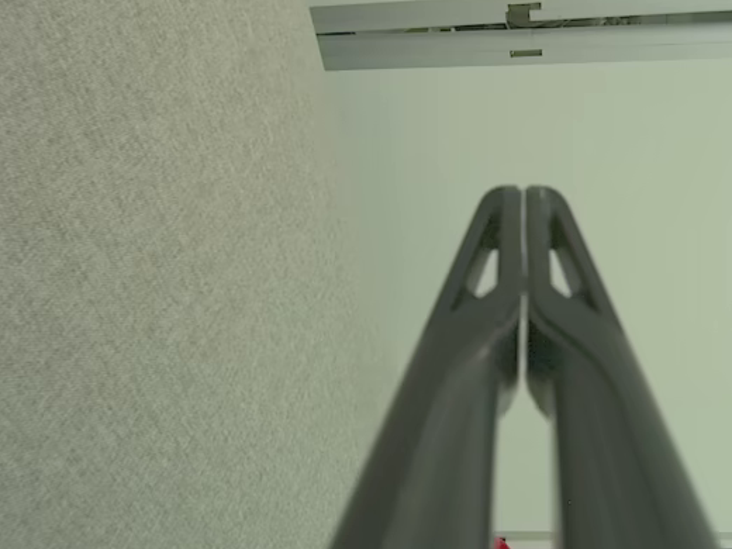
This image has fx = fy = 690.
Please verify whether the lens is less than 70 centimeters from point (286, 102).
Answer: yes
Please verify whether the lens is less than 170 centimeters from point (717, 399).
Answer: yes
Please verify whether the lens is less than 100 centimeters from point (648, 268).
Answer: yes
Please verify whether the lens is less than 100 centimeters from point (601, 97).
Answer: yes
